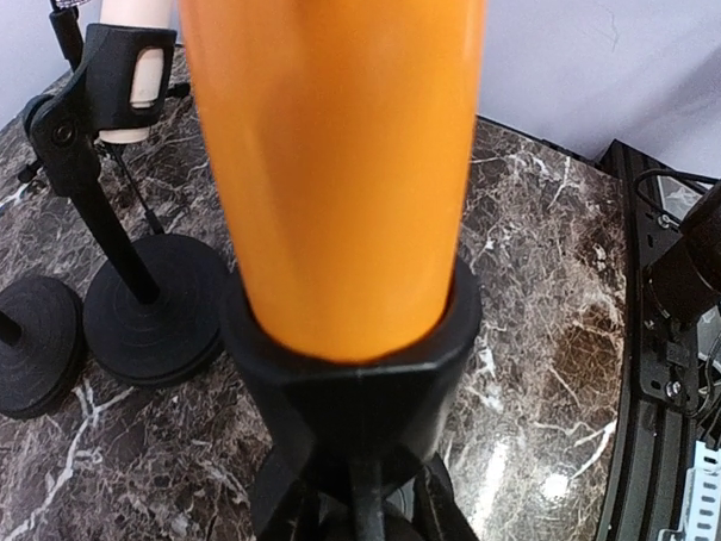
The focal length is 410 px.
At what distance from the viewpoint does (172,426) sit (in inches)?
8.51

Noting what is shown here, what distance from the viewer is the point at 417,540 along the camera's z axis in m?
0.062

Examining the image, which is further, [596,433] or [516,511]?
[596,433]

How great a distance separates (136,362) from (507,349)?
0.239 metres

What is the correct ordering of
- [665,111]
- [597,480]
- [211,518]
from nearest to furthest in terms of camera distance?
1. [211,518]
2. [597,480]
3. [665,111]

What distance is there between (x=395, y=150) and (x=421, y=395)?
34mm

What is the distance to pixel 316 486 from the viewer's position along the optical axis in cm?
7.3

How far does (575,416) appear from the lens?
0.238 metres

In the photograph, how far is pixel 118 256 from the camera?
0.632ft

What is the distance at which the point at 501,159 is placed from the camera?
0.363 m

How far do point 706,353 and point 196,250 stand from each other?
425 mm

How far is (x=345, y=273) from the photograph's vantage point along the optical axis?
46mm

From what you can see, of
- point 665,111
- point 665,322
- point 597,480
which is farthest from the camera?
point 665,111

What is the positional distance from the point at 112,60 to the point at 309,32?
5.91 inches

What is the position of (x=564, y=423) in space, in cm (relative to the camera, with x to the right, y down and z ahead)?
(13.6, 10.1, 23.5)

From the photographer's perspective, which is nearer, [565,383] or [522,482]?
[522,482]

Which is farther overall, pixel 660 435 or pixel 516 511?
pixel 660 435

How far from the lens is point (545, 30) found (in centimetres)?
34.9

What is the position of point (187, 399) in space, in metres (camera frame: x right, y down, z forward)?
(-0.105, 0.078, 0.226)

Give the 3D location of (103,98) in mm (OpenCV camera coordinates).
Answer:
(-105, -71, 134)

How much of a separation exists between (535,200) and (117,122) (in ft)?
1.061

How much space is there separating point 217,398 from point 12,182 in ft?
1.073

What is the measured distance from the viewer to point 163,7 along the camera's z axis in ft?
0.433
